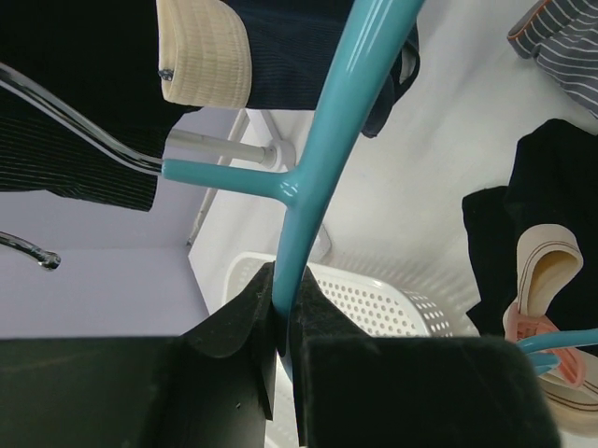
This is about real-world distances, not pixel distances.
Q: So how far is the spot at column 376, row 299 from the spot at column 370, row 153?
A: 17.8 cm
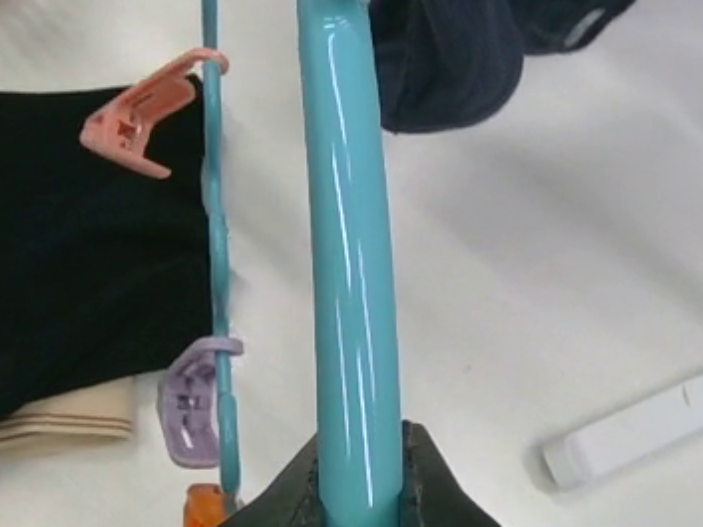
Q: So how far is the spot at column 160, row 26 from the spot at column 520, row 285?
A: 27.9 cm
